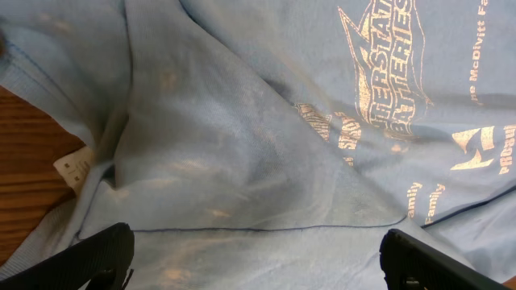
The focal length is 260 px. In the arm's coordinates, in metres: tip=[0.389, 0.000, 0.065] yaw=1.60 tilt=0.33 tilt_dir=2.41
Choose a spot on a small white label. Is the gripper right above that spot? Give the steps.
Small white label: at (72, 165)
Spot straight below the gripper: (232, 177)
Offset right in the picture ~ -0.088 m
Offset up in the picture ~ 0.011 m
Picture right, in the arm's axes = (cos(yaw), sin(yaw)) = (cos(1.60), sin(1.60)) = (-0.029, 1.000)
Picture up, in the arm's axes = (-sin(yaw), cos(yaw)) = (-1.000, -0.029)
Move = offset right * picture right + offset up * picture up = -0.088 * (-0.029, 1.000) + 0.011 * (-1.000, -0.029) = (-0.008, -0.088) m
Goal = tip + move = (0.389, 0.000) + (-0.008, -0.088) = (0.381, -0.088) m
Length of the move = sqrt((-0.008)**2 + (-0.088)**2) = 0.088 m
Lined up (within 0.02 m)? 0.088 >= 0.02, so no
